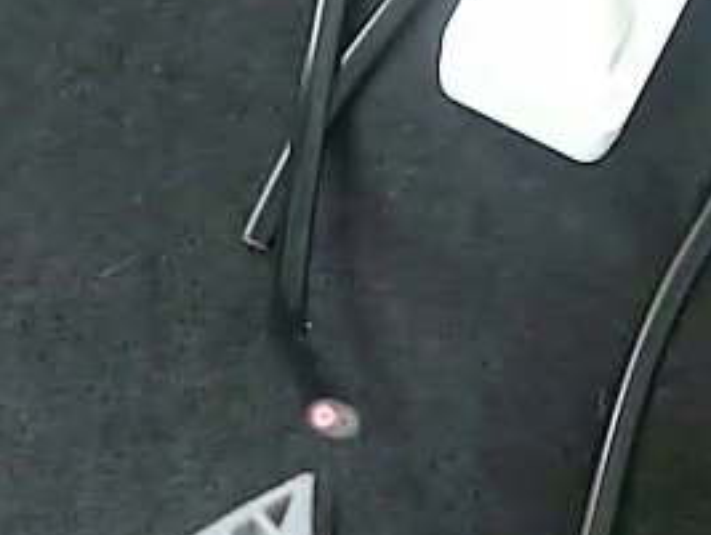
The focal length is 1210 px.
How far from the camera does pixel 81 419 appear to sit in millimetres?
189

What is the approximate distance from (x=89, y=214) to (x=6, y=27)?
3.3cm

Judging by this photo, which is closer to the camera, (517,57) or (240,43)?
(517,57)

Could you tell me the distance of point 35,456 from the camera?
0.189 meters

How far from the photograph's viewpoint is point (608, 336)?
188 millimetres

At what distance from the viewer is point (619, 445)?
7.27 inches

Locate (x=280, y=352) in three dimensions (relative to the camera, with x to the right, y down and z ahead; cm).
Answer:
(-1.2, 1.3, 19.0)

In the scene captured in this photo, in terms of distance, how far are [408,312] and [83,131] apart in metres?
0.059

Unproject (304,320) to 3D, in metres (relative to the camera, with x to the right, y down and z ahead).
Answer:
(-0.008, 0.008, 0.190)

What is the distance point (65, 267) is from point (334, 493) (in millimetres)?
55

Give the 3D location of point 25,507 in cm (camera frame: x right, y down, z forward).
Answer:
(-5.1, 3.7, 18.8)

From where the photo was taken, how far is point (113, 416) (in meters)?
0.189

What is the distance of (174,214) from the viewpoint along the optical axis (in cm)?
19.3

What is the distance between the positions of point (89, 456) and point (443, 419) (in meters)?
0.055

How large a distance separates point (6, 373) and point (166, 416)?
0.026 metres

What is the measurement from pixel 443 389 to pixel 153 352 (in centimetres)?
4.6

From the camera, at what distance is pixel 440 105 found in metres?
0.194

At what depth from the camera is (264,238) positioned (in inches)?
7.54

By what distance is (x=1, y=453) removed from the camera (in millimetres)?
189
